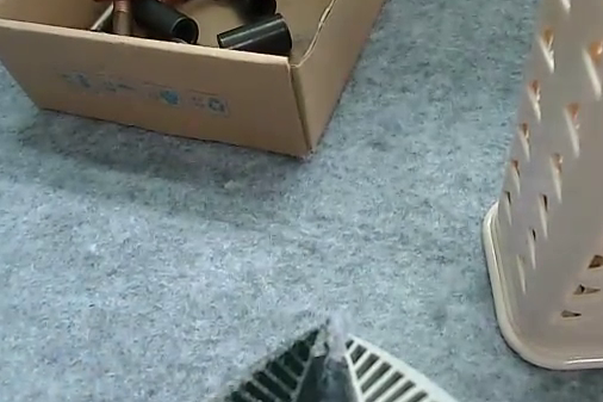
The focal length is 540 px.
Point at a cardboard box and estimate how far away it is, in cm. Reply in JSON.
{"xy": [187, 87], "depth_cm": 22.3}
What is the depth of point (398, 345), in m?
0.190
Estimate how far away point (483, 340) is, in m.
0.189
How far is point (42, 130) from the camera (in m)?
0.265
